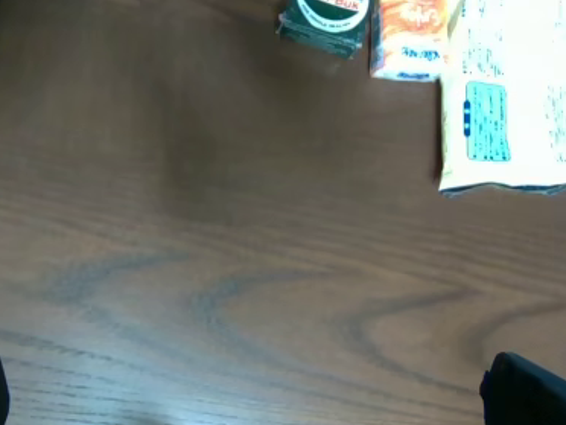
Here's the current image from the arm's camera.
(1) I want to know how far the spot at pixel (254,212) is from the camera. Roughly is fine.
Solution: 14 inches.
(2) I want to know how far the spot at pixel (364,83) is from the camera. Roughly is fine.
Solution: 15 inches.
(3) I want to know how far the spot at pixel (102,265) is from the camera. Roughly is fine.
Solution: 13 inches.
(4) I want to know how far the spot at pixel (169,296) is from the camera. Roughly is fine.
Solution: 13 inches.
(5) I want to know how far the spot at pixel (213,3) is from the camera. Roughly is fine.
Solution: 15 inches.
